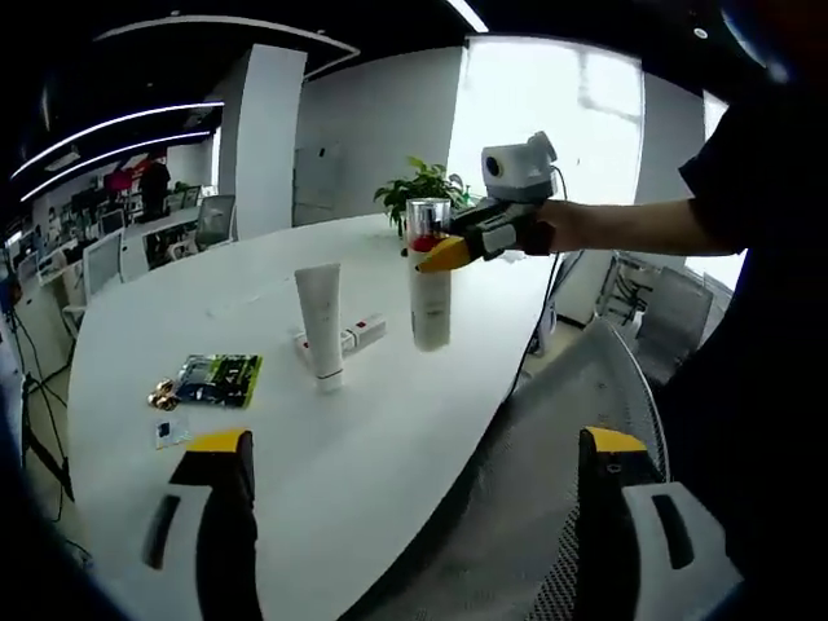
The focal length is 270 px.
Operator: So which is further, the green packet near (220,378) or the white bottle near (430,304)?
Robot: The green packet
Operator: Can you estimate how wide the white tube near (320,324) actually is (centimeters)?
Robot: Around 4.6 centimeters
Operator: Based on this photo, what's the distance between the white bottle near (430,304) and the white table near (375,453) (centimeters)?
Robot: Around 18.7 centimeters
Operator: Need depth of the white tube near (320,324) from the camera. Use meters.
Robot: Around 0.311 meters
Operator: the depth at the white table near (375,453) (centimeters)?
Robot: Around 29.0 centimeters
